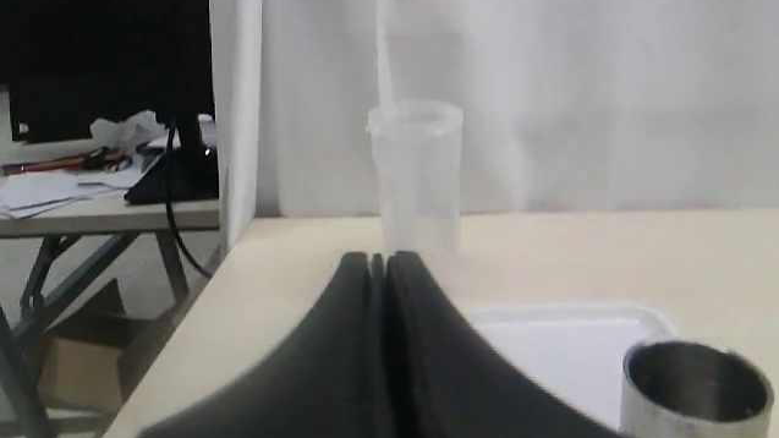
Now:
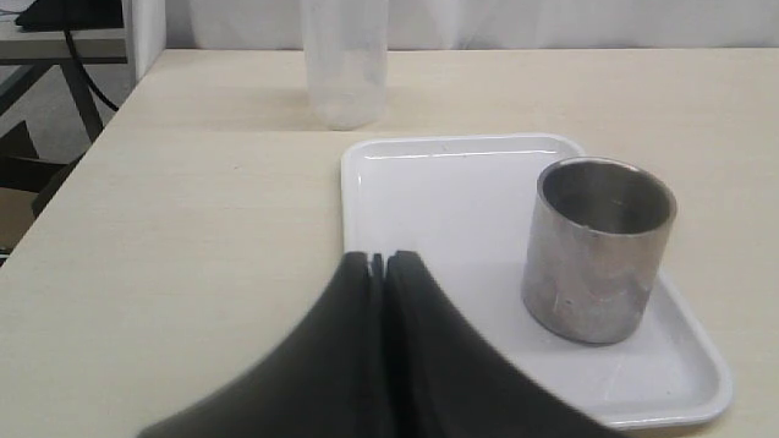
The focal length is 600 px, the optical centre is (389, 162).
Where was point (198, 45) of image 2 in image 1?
[284, 214]
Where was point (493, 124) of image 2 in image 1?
[570, 290]
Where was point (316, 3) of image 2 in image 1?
[393, 180]
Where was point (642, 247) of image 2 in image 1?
[740, 437]
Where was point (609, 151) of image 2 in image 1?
[696, 320]
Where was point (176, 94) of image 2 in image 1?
[263, 263]
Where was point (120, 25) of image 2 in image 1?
[216, 197]
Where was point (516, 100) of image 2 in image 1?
[592, 264]
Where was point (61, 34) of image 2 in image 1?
[163, 207]
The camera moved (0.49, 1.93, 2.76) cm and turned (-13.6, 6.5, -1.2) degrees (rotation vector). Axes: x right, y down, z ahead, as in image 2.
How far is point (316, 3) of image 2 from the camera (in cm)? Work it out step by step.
Match in image 1: (393, 180)
Lens distortion: small
With the camera's turn undone = (393, 180) rotated by (13.6, -6.5, 1.2) degrees = (325, 35)
Disparity in y = 35 - 3 = 32 px
Pixels from centre = 35 - 162 = -127 px
Depth = (focal length * move down - pixels from centre * move ahead) / disparity = (600 * 1.93 - (-127) * 2.76) / 32 = (1158 - (-350.52)) / 32 = 1508.52 / 32 = 47.1 cm
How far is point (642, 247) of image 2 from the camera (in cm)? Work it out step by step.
Match in image 1: (740, 437)
Lens distortion: small
With the camera's turn undone = (740, 437) rotated by (13.6, -6.5, 1.2) degrees = (629, 275)
Disparity in y = 275 - 247 = 28 px
Pixels from centre = 275 - 162 = 113 px
Depth = (focal length * move down - pixels from centre * move ahead) / disparity = (600 * 1.93 - 113 * 2.76) / 28 = (1158 - 311.88) / 28 = 846.12 / 28 = 30.2 cm
